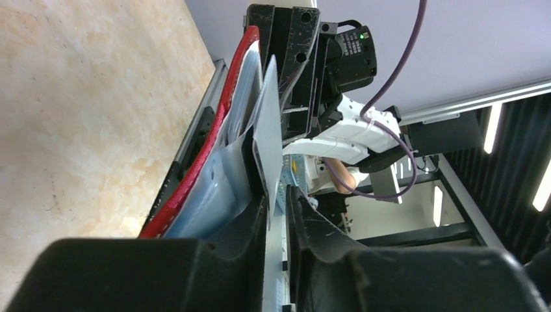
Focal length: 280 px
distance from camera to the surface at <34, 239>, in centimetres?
about 20.3 centimetres
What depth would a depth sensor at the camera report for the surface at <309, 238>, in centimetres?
about 8.4 centimetres
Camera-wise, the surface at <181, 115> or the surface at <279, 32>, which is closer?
the surface at <279, 32>
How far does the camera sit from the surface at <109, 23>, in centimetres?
about 33.1 centimetres
